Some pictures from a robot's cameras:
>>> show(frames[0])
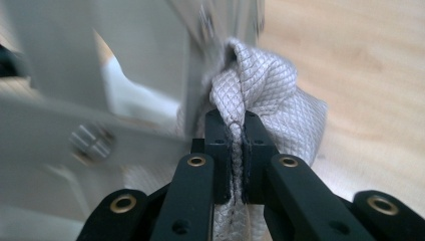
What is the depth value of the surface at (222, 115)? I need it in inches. 3.8 in
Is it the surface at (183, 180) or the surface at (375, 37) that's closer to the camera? The surface at (183, 180)
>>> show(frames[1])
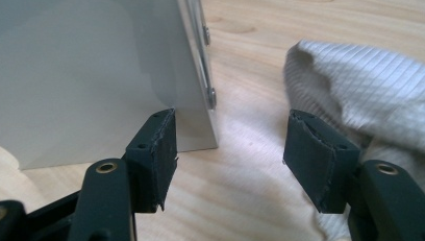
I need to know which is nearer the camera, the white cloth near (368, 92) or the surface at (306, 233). The white cloth near (368, 92)
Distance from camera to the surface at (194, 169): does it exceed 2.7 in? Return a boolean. True
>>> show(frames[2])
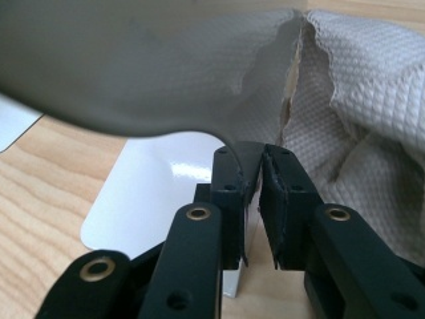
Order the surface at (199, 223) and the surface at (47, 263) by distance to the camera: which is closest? The surface at (199, 223)
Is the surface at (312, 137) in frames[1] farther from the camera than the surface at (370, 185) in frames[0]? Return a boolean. False
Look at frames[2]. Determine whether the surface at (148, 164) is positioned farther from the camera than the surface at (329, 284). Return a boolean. True
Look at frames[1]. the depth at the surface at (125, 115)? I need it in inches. 4.2 in
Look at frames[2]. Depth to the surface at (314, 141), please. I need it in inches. 5.6 in
